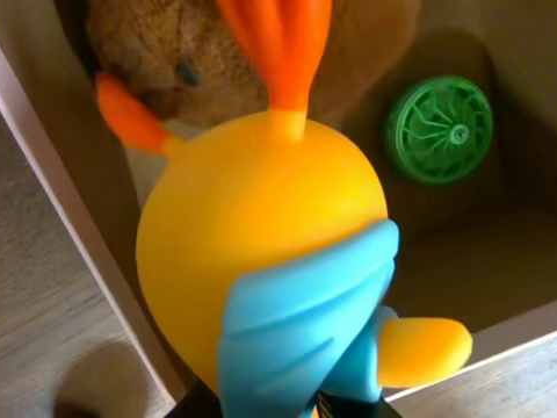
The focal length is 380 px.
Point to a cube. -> I can't tell, because I don't see any cube.
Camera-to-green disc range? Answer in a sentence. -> It's 17.6 centimeters away.
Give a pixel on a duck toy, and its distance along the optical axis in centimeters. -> (263, 221), 7.2 centimeters
